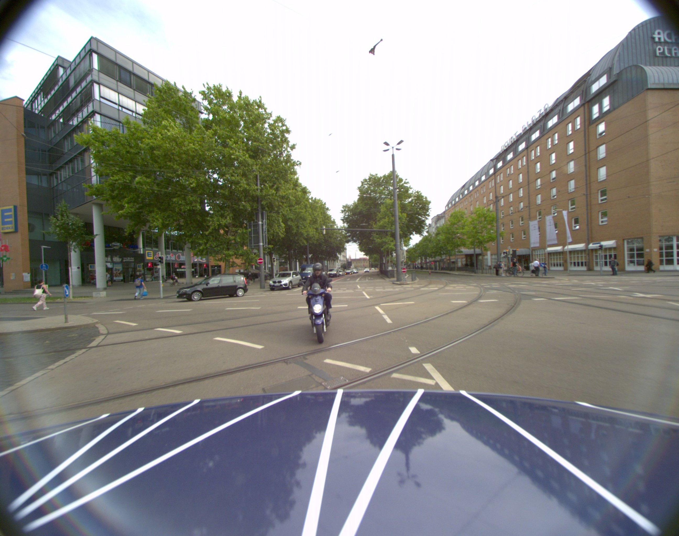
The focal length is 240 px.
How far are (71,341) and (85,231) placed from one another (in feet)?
60.6

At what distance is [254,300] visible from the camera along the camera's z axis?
47.0ft

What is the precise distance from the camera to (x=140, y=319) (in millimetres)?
9157

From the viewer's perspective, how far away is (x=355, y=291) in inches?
690

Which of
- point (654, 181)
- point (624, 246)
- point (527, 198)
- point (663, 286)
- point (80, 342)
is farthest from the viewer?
point (527, 198)

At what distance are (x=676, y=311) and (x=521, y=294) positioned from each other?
202 inches

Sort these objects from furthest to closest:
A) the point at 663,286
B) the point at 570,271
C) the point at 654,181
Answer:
1. the point at 570,271
2. the point at 654,181
3. the point at 663,286

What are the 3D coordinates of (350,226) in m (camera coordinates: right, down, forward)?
(1.94, -8.57, 46.17)

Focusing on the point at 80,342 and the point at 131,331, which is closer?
the point at 80,342

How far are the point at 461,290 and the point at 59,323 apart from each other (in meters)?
19.1

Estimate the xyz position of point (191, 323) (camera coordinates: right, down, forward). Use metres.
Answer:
(-5.12, 1.80, 8.15)

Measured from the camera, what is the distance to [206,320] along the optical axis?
8.58m

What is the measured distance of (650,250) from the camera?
2513 cm

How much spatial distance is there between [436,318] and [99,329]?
10884 millimetres

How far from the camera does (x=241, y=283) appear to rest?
16.2 m

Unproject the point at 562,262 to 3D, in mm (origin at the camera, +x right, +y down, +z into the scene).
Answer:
(34348, -1241, 37042)

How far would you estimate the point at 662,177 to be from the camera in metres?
25.0

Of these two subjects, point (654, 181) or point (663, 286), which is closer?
point (663, 286)

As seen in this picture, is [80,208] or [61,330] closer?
[61,330]

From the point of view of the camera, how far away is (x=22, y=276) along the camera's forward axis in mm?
28271

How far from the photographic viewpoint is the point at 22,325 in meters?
8.76

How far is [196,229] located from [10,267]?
27331mm

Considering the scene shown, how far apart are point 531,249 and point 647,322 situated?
1464 inches
